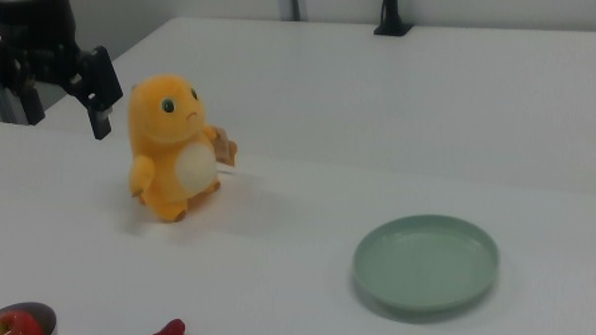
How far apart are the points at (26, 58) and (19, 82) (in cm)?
3.3
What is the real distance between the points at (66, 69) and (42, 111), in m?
0.11
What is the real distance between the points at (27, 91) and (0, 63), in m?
0.04
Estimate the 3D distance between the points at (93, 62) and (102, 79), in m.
0.02
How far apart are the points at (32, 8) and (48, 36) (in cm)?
3.3
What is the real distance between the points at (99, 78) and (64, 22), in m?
0.06
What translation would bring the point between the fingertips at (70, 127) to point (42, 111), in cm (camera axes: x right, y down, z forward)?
-3.7, -2.0, 1.8
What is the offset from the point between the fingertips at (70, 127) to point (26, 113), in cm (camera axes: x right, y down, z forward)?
-4.9, -1.6, 0.1
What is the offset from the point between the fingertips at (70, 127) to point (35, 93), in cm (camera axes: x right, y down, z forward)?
-4.0, -3.9, 0.3
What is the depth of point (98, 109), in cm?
85.4
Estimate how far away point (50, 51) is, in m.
0.83
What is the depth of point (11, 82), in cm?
89.2
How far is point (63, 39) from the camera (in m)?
0.81
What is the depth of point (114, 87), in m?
0.84
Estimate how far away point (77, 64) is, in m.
0.84
